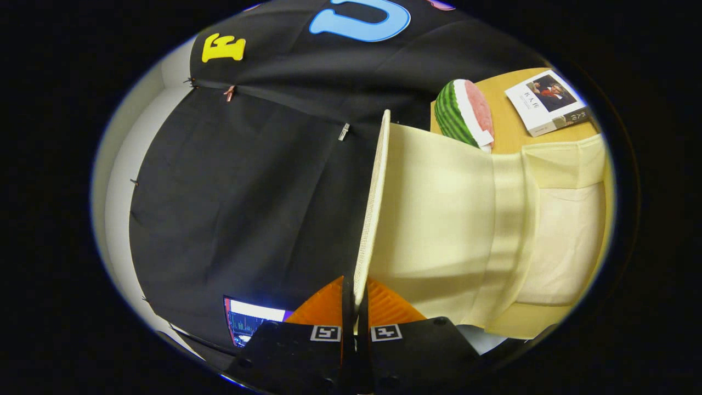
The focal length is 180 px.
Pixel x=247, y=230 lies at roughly 69.2cm from the camera.
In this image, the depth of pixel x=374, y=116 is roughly 80.8cm.
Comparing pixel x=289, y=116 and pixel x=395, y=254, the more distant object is pixel x=289, y=116.
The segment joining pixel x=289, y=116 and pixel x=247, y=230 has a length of 67.4cm.
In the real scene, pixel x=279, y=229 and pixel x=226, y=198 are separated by 30.2cm, point to point.
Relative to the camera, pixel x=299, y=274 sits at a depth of 76.0cm.
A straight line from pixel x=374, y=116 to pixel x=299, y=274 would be 95.9cm long.
